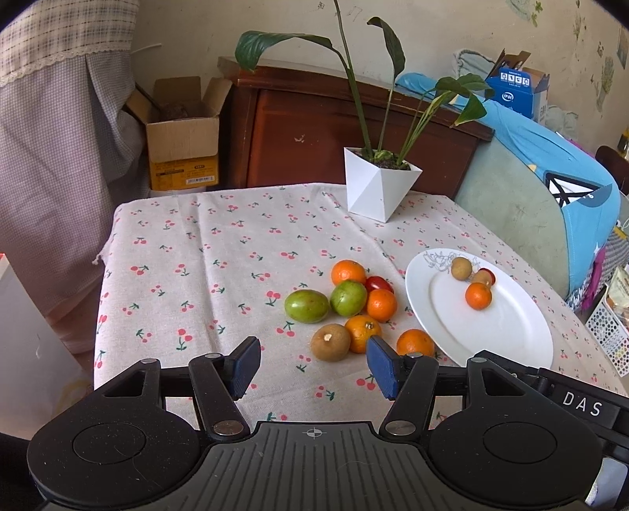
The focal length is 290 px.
The camera sees the point at <190, 108> at a depth of 58.5 centimeters.
The picture puts the point at <441, 238> at a depth of 41.3 centimeters.
Looking through the camera, the point at <275, 47> is about 57.8 centimeters away.
Of the point at <209, 221> and the point at <263, 200>, the one in front from the camera's view is the point at <209, 221>.
